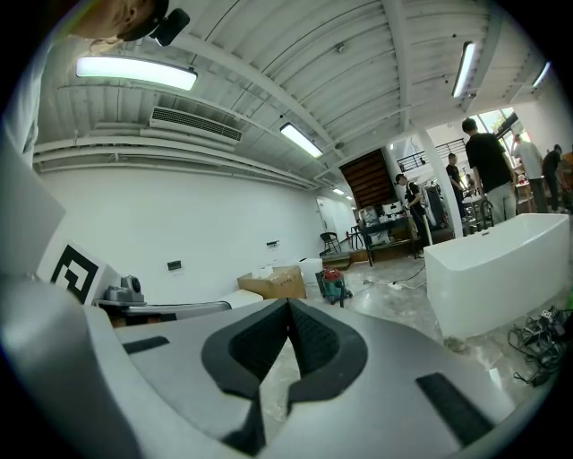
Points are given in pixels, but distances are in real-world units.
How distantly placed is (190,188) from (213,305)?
2318 mm

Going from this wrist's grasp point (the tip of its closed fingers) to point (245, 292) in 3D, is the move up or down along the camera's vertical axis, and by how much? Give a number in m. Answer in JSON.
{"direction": "down", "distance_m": 0.789}

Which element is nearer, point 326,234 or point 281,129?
point 281,129

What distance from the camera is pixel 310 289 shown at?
254.2cm

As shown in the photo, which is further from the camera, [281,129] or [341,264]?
[341,264]

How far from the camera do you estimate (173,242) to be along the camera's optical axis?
148.9 cm

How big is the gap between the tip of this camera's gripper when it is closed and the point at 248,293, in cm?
182.3

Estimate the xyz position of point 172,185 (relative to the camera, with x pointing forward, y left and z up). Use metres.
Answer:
(1.591, 1.720, 0.683)

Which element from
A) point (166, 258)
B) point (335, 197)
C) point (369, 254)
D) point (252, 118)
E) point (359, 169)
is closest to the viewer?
point (166, 258)

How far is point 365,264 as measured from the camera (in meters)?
2.986

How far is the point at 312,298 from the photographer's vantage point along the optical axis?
6.908ft

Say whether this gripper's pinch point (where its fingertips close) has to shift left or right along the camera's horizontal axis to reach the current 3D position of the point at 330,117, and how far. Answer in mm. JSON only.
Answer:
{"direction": "right", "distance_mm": 763}

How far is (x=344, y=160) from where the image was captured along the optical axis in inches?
124.63

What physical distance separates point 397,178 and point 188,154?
3634mm

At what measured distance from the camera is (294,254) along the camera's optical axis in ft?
10.778

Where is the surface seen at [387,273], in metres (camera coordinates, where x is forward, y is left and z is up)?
(2.025, -1.746, -0.755)

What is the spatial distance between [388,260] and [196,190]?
403.5 cm

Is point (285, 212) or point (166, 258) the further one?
point (285, 212)

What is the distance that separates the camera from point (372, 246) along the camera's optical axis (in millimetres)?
2829

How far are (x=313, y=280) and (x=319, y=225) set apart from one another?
2.340 m

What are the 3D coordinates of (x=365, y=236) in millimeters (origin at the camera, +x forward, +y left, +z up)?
(2805, -1740, -114)

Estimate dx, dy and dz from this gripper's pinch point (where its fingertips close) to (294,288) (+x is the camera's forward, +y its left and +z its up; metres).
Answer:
(1.602, -0.084, -0.700)

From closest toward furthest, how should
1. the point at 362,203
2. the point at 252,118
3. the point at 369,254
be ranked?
1. the point at 252,118
2. the point at 369,254
3. the point at 362,203

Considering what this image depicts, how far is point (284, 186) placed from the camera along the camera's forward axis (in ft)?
12.124

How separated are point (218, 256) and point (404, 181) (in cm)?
358.7

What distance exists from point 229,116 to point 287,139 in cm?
111.3

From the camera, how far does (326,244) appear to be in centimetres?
458.7
